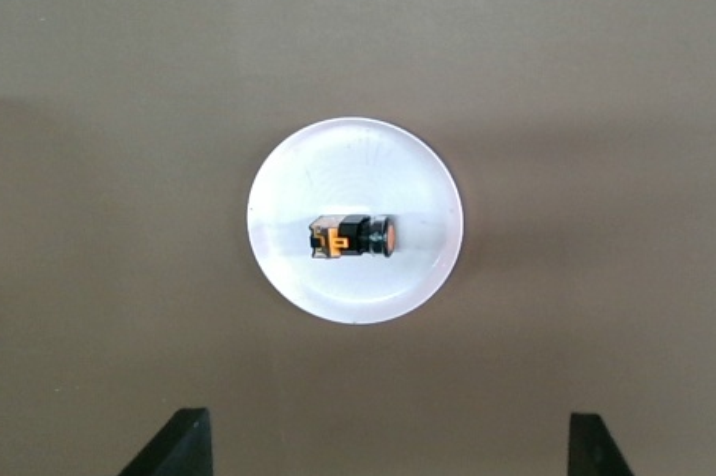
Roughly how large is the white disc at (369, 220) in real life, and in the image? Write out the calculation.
Real size: about 18.5 cm
Endpoints: (248, 220), (462, 220)
Apparent size = 462 - 248 = 214 px
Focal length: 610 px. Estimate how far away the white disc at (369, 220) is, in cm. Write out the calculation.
Depth = focal length * real size / apparent size = 610 * 18.5 / 214 = 52.7 cm
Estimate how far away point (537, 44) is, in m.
0.504
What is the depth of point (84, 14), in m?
0.497
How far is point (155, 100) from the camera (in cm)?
51.5
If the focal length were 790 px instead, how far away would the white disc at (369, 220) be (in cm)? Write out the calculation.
Depth = focal length * real size / apparent size = 790 * 18.5 / 214 = 68.3 cm
